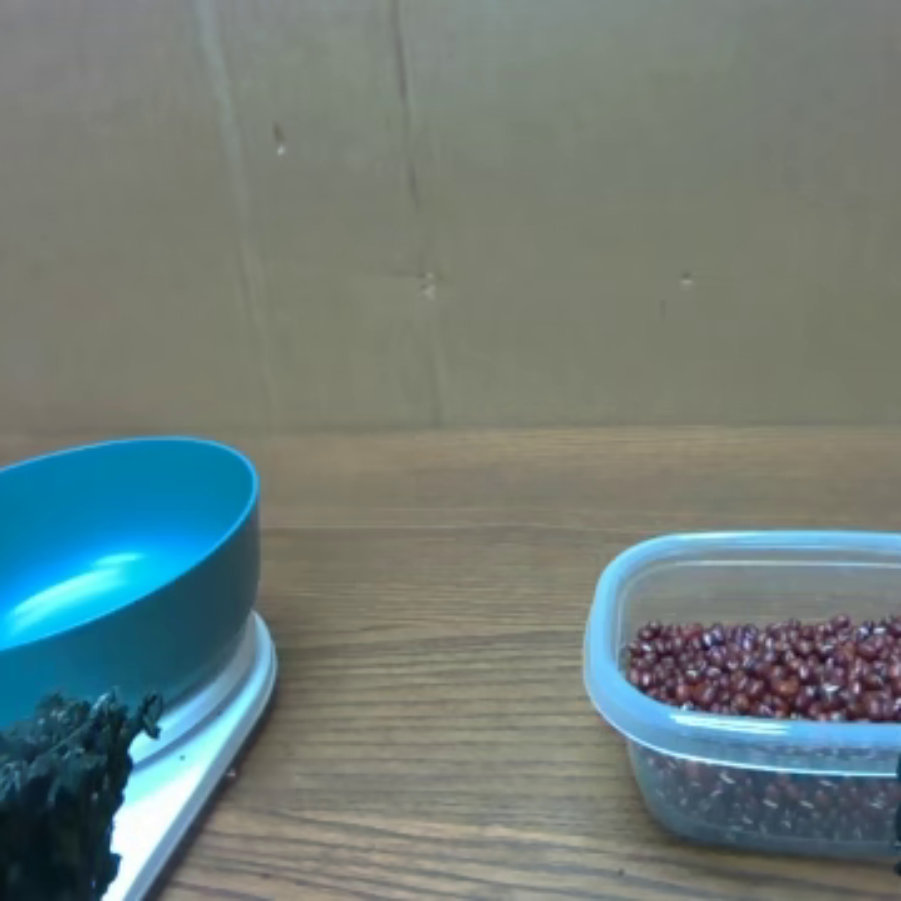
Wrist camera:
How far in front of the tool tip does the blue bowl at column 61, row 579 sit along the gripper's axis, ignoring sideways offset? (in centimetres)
approx. 26.1 cm

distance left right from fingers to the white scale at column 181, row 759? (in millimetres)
left 139 mm

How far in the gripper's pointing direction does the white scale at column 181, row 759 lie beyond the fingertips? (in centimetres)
approx. 16.7 cm

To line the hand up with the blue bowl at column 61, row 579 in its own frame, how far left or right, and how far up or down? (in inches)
left 9.1 in; down 6.1 in

